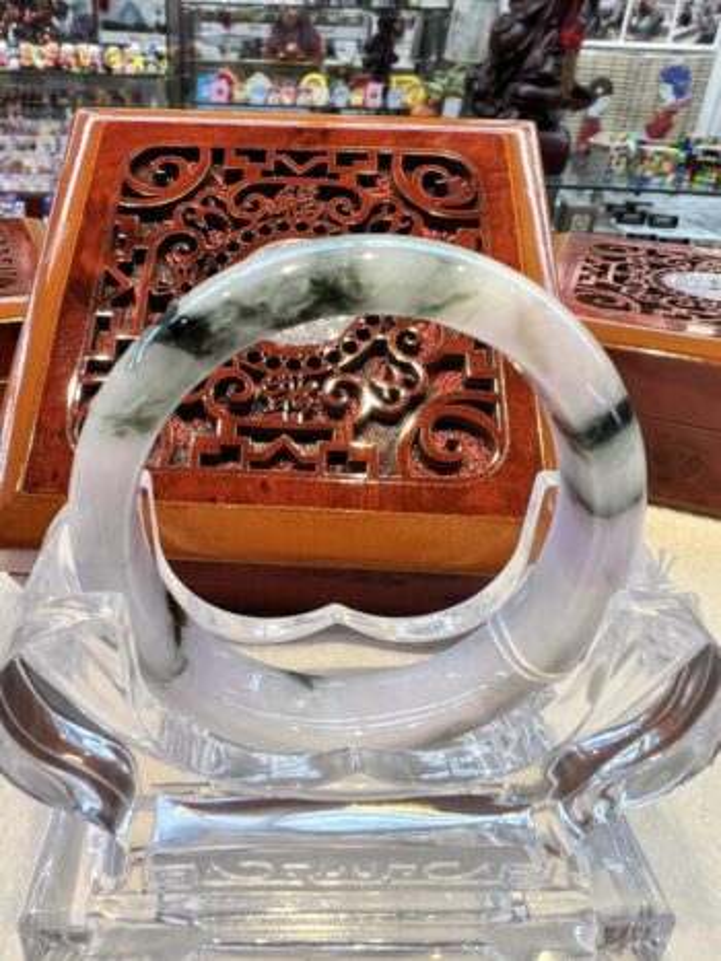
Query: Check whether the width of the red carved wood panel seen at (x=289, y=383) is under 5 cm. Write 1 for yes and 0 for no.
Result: 0
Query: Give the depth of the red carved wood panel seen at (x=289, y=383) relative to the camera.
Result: ~25.3 cm
